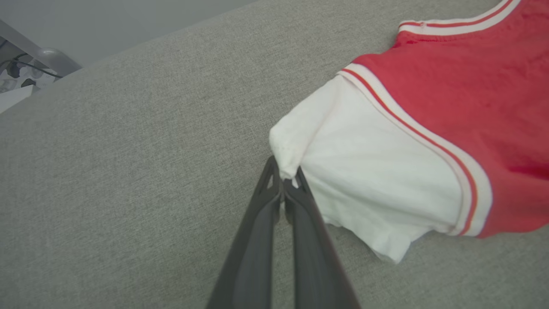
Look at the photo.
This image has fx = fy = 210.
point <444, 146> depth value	12.8 cm.
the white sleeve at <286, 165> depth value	9.1 cm.
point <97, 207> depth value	15.2 cm.
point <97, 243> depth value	14.4 cm.
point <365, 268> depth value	13.2 cm.
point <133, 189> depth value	15.4 cm.
